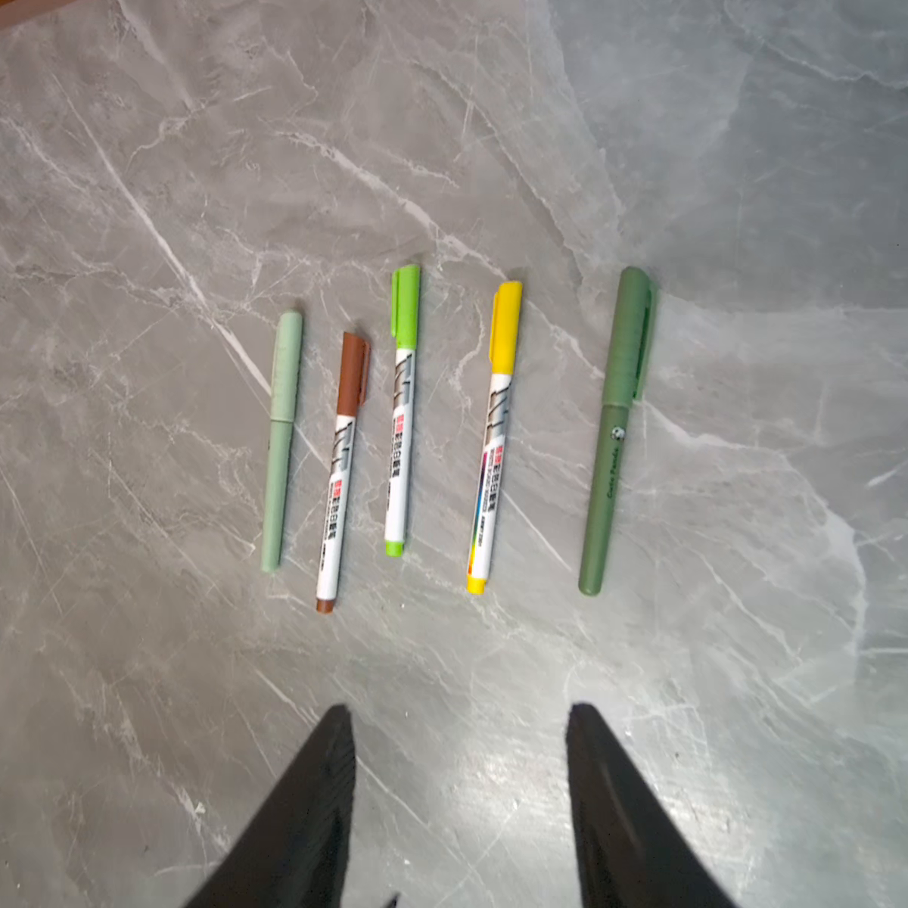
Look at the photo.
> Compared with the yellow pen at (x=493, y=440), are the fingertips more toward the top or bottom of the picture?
bottom
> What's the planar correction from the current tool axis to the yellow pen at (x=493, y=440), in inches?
right by 0.6 and down by 0.9
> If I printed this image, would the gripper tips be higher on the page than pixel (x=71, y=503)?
no
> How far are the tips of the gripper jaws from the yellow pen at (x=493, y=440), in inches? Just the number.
6.4
